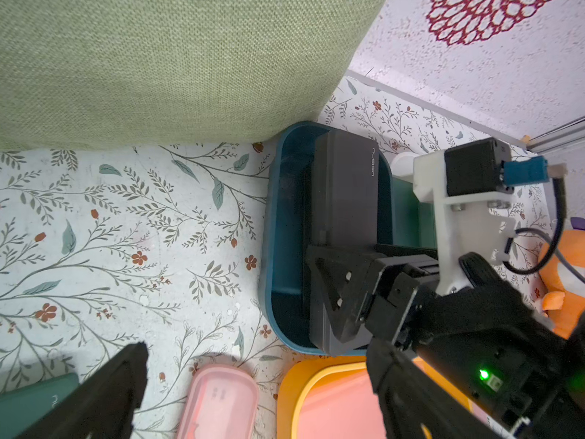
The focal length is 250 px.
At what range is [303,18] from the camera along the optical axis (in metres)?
0.154

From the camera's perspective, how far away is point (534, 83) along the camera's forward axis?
0.520 meters

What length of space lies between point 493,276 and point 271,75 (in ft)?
0.624

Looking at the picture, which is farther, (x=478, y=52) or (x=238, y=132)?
(x=478, y=52)

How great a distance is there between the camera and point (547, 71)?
0.497m

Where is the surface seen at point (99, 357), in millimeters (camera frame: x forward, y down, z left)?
(218, 125, 187)

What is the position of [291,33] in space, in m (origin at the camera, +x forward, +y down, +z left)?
(0.160, -0.114, 0.001)

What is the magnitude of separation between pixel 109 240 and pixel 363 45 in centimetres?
47.8

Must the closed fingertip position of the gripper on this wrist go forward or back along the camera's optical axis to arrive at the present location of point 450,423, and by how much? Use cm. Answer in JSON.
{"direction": "back", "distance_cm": 3.8}

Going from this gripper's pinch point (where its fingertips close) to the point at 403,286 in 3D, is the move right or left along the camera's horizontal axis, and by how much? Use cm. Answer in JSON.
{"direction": "right", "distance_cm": 7.5}

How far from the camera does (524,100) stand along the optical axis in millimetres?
559

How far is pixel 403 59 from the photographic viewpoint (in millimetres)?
464

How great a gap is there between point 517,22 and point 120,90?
559 millimetres

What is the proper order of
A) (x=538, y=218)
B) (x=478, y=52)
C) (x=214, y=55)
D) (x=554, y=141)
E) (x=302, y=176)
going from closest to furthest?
(x=214, y=55) < (x=302, y=176) < (x=478, y=52) < (x=538, y=218) < (x=554, y=141)

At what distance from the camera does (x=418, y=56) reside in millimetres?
461

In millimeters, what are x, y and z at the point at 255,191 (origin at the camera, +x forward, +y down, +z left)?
(323, -35, 51)

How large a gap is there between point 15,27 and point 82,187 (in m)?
0.165

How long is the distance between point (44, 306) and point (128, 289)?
2.79 inches

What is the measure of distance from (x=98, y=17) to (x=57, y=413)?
159 mm

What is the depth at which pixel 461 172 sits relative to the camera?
159 millimetres

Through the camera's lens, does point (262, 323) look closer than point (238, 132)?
No

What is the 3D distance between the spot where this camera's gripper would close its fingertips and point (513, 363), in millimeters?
129

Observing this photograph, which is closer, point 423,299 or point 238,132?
point 423,299

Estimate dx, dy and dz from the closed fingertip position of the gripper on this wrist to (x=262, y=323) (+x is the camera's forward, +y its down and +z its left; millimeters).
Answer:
(201, 68, 27)

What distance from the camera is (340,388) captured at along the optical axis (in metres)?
0.306

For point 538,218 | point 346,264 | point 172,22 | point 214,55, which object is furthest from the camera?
point 538,218

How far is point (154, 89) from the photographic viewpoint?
0.163 m
